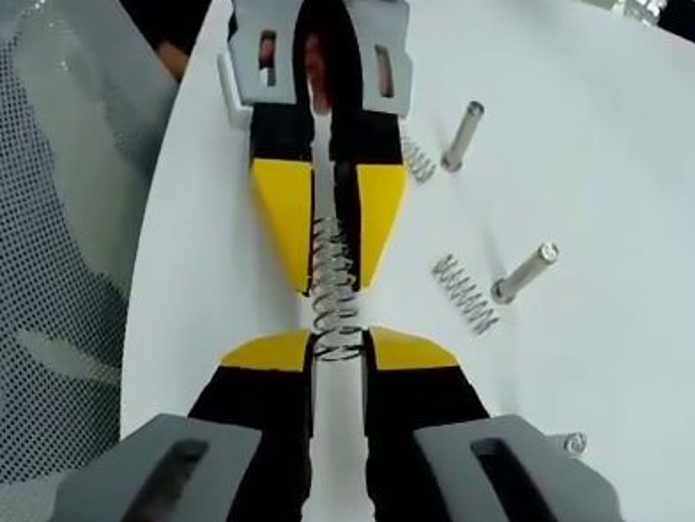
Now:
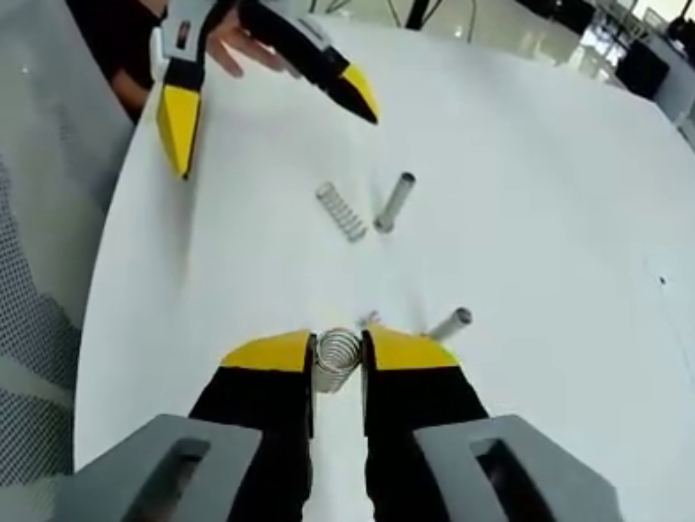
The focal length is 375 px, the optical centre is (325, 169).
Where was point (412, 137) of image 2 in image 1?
[473, 76]
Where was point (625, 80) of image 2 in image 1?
[669, 29]
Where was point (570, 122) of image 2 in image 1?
[625, 63]
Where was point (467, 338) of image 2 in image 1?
[546, 280]
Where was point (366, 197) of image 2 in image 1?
[432, 133]
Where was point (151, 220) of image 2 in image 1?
[204, 174]
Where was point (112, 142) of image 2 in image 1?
[158, 101]
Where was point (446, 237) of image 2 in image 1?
[517, 176]
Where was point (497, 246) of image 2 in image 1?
[569, 185]
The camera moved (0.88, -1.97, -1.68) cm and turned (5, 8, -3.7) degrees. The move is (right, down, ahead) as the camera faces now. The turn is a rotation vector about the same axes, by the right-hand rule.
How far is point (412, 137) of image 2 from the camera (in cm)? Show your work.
Match in image 1: (473, 76)
Lens distortion: too large to triangulate
Estimated depth: about 38.6 cm
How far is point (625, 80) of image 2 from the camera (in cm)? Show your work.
Match in image 1: (669, 29)
Lens distortion: too large to triangulate
Estimated depth: about 333.4 cm
